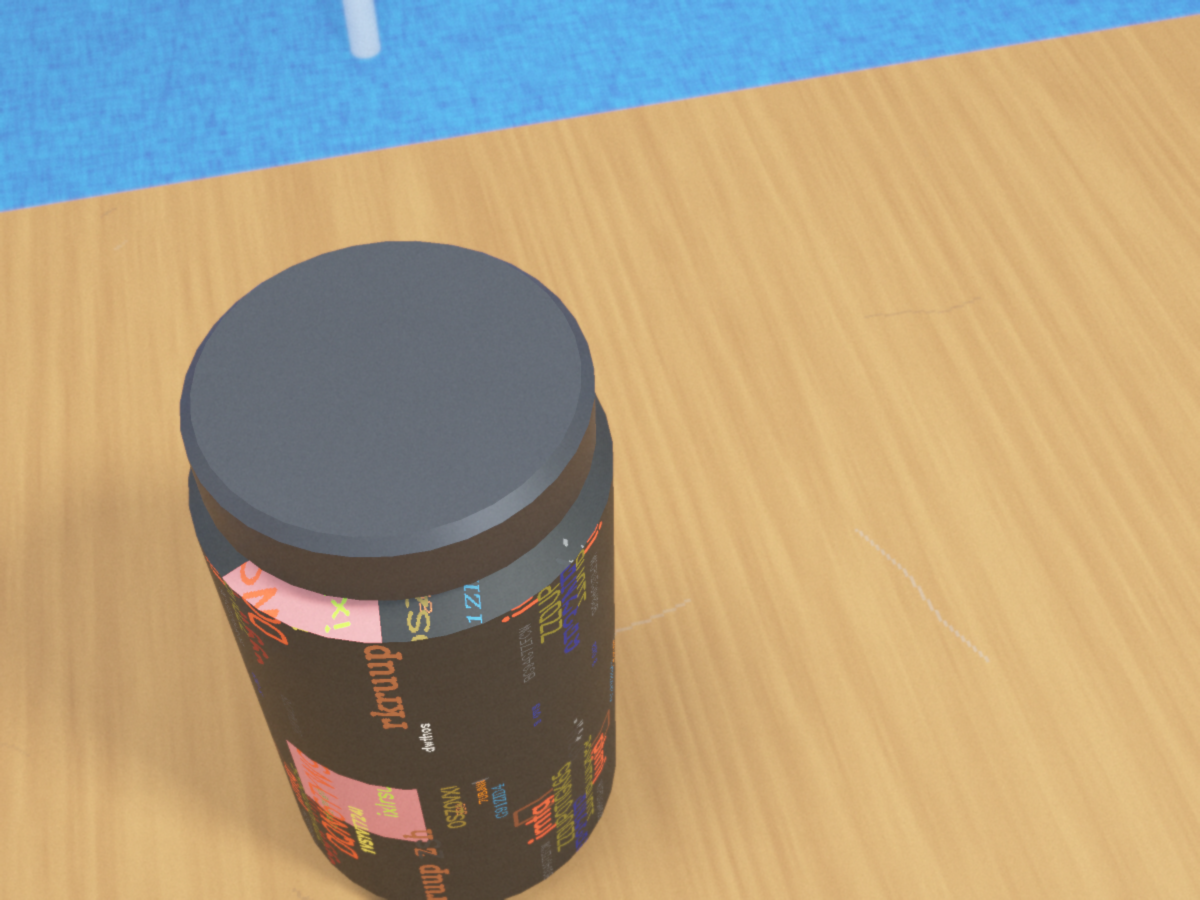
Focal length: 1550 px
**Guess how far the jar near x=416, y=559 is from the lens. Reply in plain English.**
The depth is 8.4in.

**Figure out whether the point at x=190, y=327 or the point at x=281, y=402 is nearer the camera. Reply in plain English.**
It's the point at x=281, y=402.

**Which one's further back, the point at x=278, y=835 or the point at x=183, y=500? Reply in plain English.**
The point at x=183, y=500 lies farther out.

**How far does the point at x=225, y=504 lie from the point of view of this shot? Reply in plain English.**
Its depth is about 8.6in.

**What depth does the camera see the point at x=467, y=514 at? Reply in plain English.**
Roughly 8.4in.

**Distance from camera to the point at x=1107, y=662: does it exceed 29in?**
Nope.

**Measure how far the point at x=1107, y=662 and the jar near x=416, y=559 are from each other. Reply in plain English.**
About 7.5in, straight-line.

